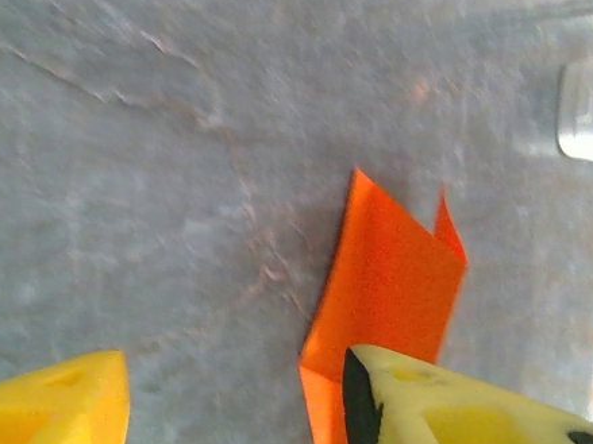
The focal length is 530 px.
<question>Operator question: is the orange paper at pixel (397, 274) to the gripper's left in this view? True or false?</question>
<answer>false</answer>
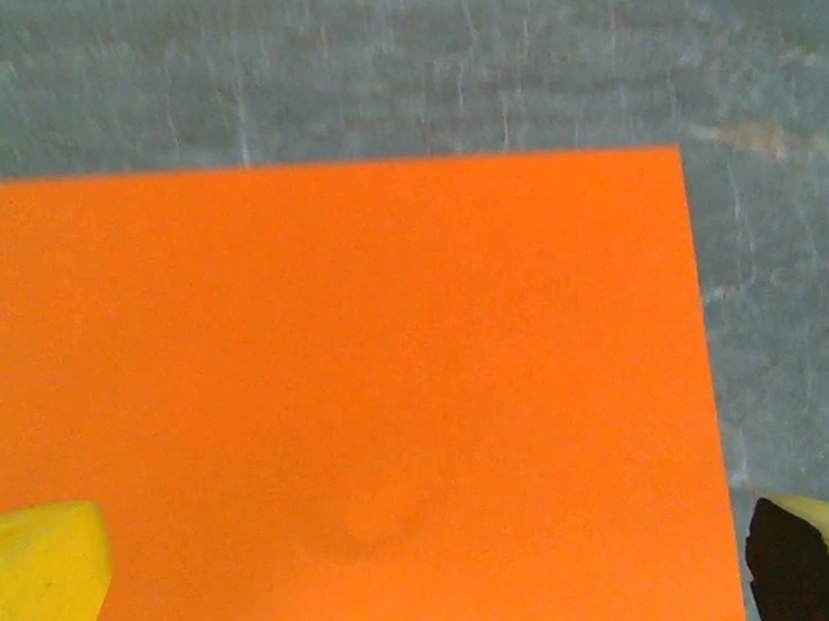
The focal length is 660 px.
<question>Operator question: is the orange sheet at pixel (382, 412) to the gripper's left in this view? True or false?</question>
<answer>true</answer>
